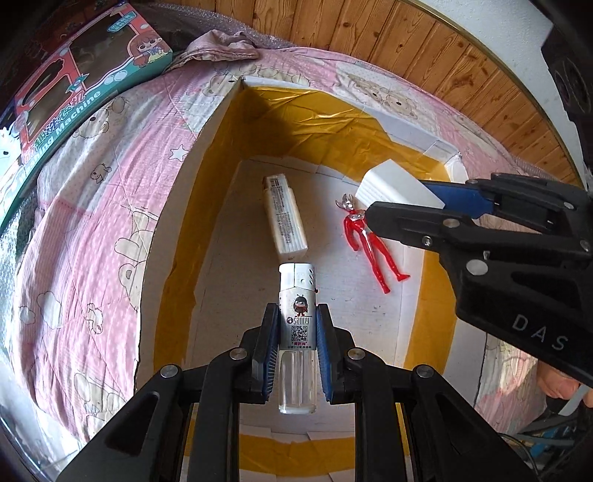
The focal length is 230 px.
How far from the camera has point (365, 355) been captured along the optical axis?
0.258ft

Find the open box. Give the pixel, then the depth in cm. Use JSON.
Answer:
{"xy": [208, 155], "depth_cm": 14.9}

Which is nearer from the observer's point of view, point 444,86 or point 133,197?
point 133,197

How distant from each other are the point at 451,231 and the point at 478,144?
1.976 feet

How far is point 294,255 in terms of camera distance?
0.190 meters

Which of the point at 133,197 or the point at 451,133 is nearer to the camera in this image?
the point at 133,197

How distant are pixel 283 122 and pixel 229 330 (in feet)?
0.683

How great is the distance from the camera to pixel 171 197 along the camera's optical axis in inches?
4.47

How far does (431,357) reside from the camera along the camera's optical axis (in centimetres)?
16.9

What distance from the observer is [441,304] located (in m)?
0.177

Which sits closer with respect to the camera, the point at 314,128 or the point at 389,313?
the point at 314,128

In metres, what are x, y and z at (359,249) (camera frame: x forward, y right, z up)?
(0.253, 0.072, 0.002)

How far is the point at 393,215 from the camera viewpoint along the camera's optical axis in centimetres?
9.8

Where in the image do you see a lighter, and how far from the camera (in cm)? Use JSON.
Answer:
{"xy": [297, 326], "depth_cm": 11.2}

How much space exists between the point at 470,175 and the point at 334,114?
14.37 inches

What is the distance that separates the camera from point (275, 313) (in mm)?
110

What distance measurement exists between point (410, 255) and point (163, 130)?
38.2 centimetres

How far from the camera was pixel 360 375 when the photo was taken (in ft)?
0.232

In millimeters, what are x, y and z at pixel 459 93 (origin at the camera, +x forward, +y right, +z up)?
(348, 404, 391)
